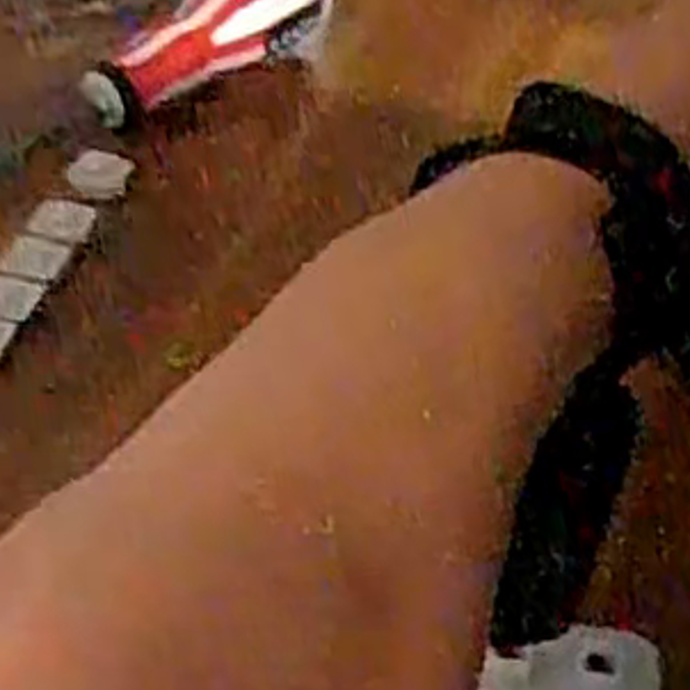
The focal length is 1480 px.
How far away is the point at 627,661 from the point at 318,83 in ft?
1.031

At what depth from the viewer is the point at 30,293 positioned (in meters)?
0.433

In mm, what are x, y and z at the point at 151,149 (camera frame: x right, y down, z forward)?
(-66, -66, 517)

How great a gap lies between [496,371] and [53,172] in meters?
0.263

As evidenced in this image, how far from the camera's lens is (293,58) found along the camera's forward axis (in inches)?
22.41

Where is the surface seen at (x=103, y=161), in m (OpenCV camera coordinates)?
(-0.079, -0.060, 0.498)

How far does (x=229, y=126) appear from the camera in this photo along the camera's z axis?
539 mm

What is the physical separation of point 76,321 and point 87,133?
0.090 m

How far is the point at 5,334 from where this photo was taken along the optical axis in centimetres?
42.1

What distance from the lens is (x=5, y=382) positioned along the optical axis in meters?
0.409

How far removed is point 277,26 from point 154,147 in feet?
0.249

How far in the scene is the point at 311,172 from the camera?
1.862ft

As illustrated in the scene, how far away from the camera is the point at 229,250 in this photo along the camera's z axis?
510 mm

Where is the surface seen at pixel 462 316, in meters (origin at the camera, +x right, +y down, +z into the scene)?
(0.021, -0.005, 0.261)

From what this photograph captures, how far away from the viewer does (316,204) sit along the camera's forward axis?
554 millimetres

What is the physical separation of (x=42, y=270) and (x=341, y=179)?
0.523 feet

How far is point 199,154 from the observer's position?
0.527 meters
